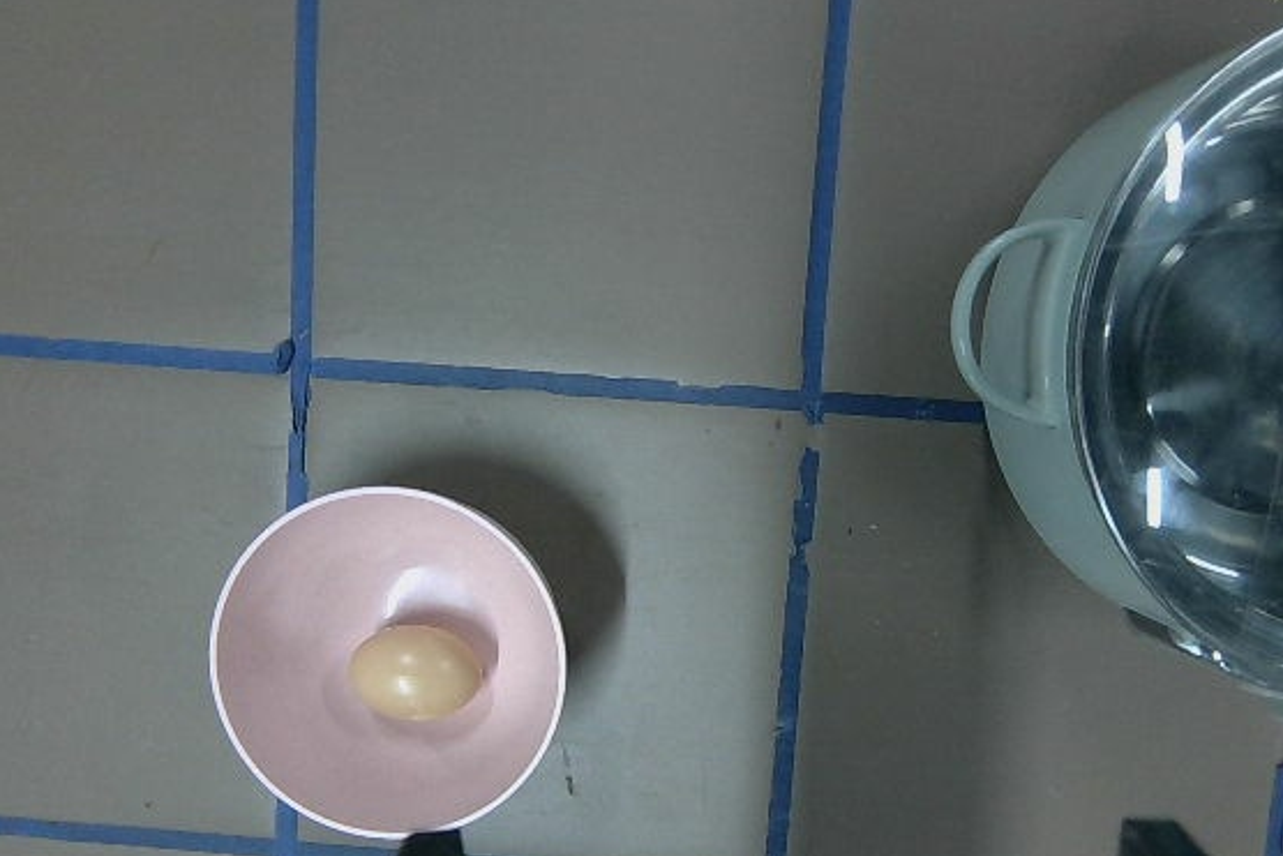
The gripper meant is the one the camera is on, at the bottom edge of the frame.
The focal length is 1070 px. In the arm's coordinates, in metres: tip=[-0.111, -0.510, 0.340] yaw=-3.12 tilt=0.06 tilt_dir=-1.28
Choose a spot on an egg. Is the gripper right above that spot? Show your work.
Egg: at (414, 670)
Where the gripper would land: (745, 549)
Gap right in the picture: about -0.149 m
Gap up in the picture: about -0.047 m
Picture right, in the arm's axes = (cos(yaw), sin(yaw)) = (cos(-3.12), sin(-3.12)) = (-1.000, -0.022)
Picture up, in the arm's axes = (-sin(yaw), cos(yaw)) = (0.022, -1.000)
Move = gap right * picture right + gap up * picture up = -0.149 * (-1.000, -0.022) + (-0.047) * (0.022, -1.000) = (0.148, 0.050) m
Goal = tip + move = (-0.111, -0.510) + (0.148, 0.050) = (0.037, -0.460) m
Length of the move = sqrt(0.148^2 + 0.050^2) = 0.156 m
Lined up (within 0.02 m)? 0.156 >= 0.02, so no
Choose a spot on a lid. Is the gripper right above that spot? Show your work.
Lid: at (1272, 374)
Where the gripper would land: (745, 549)
Gap right in the picture: about 0.222 m
Gap up in the picture: about 0.075 m
Picture right, in the arm's axes = (cos(yaw), sin(yaw)) = (cos(-3.12), sin(-3.12)) = (-1.000, -0.022)
Picture up, in the arm's axes = (-sin(yaw), cos(yaw)) = (0.022, -1.000)
Move = gap right * picture right + gap up * picture up = 0.222 * (-1.000, -0.022) + 0.075 * (0.022, -1.000) = (-0.220, -0.080) m
Goal = tip + move = (-0.111, -0.510) + (-0.220, -0.080) = (-0.331, -0.590) m
Length of the move = sqrt((-0.220)^2 + (-0.080)^2) = 0.234 m
Lined up (within 0.02 m)? 0.234 >= 0.02, so no
